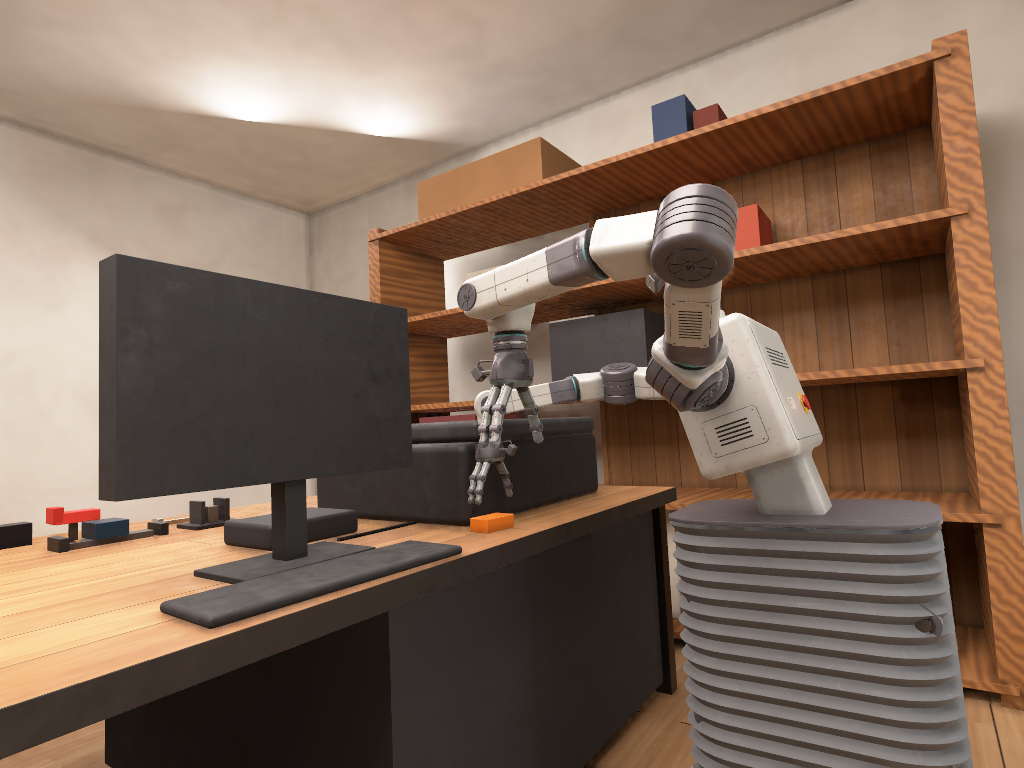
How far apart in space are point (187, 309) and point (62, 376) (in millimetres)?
3484

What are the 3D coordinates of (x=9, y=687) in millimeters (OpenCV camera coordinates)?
(-550, 332, 641)

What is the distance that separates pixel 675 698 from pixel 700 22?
3.118 metres

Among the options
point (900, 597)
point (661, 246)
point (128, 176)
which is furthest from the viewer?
point (128, 176)

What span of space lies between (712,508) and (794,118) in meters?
1.967

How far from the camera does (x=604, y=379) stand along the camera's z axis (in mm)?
1598

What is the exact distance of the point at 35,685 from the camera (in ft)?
2.111

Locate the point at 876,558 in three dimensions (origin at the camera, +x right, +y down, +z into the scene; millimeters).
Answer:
(594, 284, 954)

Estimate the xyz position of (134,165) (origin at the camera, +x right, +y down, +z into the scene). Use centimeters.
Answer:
(-266.8, -154.4, 414.0)

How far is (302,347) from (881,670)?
3.937 feet

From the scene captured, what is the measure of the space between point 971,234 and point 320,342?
2.168m

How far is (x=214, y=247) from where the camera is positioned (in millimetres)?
4571

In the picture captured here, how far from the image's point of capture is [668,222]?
0.722 metres

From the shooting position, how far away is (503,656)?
1.380m

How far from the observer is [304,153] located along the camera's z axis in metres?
4.160

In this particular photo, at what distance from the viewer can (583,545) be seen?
173.7cm

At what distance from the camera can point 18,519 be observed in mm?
3456

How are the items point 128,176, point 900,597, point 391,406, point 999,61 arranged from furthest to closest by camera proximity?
1. point 128,176
2. point 999,61
3. point 391,406
4. point 900,597

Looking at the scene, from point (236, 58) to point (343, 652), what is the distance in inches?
124.40

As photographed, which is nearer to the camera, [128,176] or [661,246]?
[661,246]

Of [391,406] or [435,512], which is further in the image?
[435,512]

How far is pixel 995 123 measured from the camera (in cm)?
254.7

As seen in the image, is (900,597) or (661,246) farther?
(900,597)
